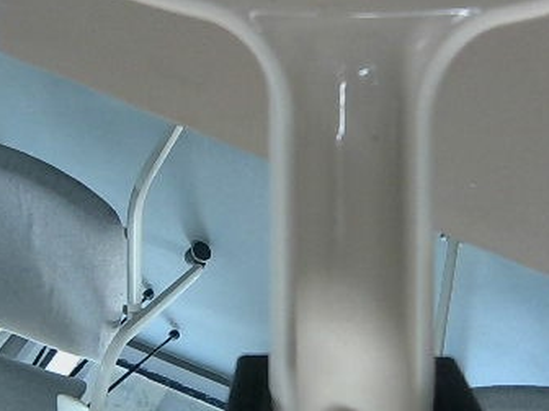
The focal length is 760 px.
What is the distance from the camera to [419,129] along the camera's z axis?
143mm

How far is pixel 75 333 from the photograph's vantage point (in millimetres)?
1130

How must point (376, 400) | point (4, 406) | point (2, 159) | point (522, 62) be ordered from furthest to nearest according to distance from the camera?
point (4, 406)
point (2, 159)
point (522, 62)
point (376, 400)

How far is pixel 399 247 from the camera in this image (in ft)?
0.46

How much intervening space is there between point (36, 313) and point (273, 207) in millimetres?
1059

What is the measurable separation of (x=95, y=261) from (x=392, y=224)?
948 millimetres

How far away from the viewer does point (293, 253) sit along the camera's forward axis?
14.0 cm

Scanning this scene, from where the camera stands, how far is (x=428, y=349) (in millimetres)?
140

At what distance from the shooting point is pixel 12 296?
1.12 m

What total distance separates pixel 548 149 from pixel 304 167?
0.910 ft

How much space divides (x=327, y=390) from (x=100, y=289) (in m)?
0.97

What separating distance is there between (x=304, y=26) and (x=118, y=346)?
1049mm

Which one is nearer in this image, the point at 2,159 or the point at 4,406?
the point at 2,159

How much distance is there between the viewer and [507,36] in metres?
0.36

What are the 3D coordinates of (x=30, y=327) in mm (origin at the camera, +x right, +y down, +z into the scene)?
(-370, 185, 1152)

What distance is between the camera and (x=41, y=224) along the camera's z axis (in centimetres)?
102.4

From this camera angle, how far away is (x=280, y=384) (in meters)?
0.14

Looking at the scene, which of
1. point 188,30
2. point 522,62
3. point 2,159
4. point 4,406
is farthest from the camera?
point 4,406

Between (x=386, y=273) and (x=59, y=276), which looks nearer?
(x=386, y=273)

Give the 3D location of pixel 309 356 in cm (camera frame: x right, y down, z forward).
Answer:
(0.6, 2.8, 13.8)

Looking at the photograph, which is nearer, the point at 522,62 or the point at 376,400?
the point at 376,400

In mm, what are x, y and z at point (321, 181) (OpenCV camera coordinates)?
(9, -4, 141)

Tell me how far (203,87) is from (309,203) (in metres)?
0.30
